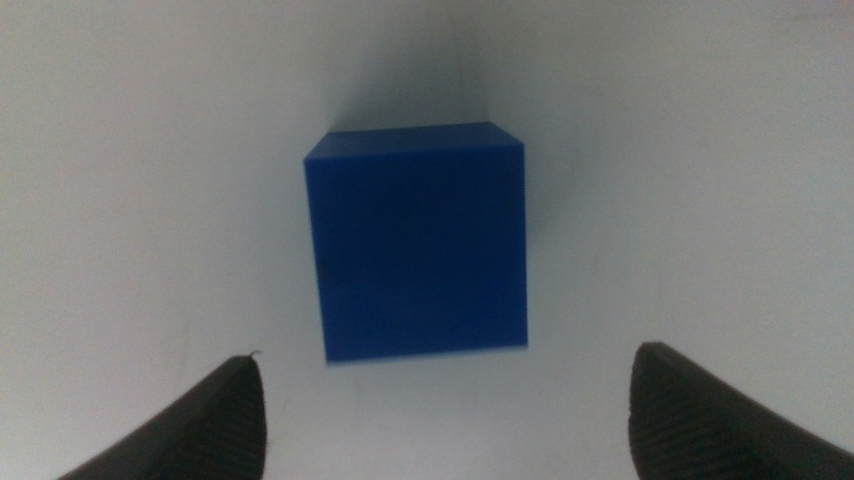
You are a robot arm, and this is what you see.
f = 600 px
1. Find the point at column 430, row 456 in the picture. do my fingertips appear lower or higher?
Higher.
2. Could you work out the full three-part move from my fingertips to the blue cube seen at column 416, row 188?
Left 0.7 cm; up 3.3 cm; forward 2.6 cm.
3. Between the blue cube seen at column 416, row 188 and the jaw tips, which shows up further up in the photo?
The blue cube seen at column 416, row 188.
